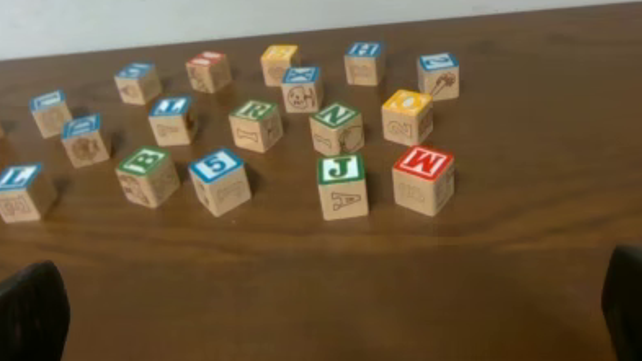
Question: What's the lateral misalignment of the green block at (x=340, y=169) relative to the jaws in metres? A rough figure will do. Return JSON. Count left as positive.
Answer: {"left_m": -0.01}

Question: In this picture, how far from the camera is the green block at (x=340, y=169) in metres? A rough figure will do. Return JSON.
Answer: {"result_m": 0.34}

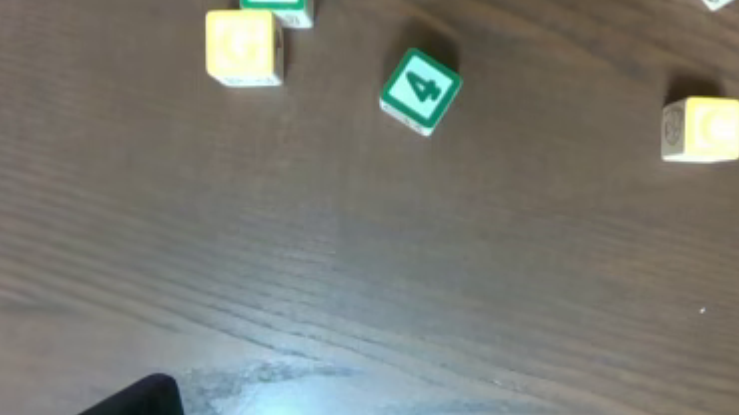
Question: What's the lateral misalignment of the green-lettered block at (x=420, y=90) relative to the jaws in metres? A rough figure will do. Return JSON. Use signs: + is left.
Answer: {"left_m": 0.02}

Question: In this picture, how far from the camera is the green-lettered block at (x=420, y=90) in metres? A rough figure will do. Return JSON.
Answer: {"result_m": 0.31}

